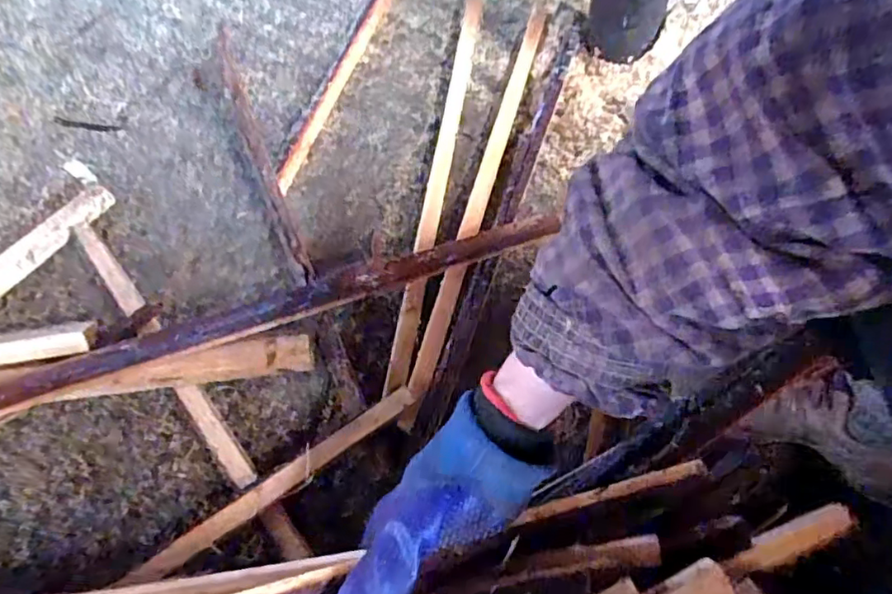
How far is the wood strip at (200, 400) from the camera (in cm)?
50.7
